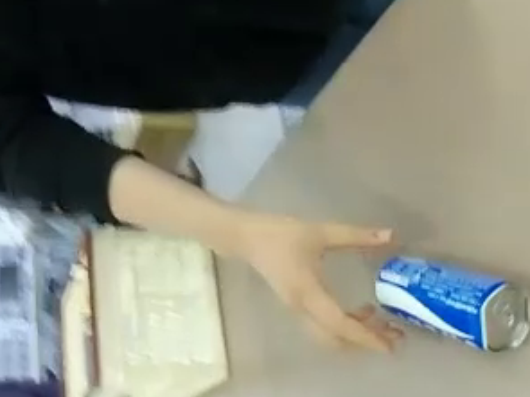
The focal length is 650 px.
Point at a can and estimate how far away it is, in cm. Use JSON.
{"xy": [482, 309], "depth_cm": 41.4}
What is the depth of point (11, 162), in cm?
63.6
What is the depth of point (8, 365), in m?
6.220
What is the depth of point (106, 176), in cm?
60.8
